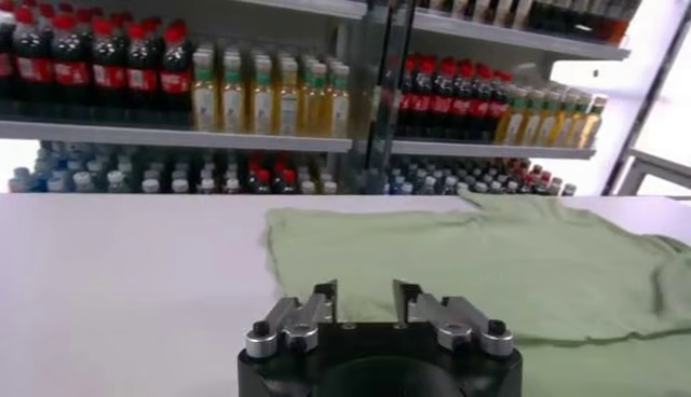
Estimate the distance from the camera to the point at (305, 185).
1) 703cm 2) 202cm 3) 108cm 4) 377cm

3

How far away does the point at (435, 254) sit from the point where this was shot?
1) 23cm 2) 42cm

2

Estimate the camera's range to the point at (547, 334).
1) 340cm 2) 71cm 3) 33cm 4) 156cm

3

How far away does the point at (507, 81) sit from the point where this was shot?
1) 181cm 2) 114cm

2

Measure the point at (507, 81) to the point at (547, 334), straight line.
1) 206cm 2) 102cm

2

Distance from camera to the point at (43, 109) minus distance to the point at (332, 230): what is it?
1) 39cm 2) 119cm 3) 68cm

1

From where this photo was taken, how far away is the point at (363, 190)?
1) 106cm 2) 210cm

1

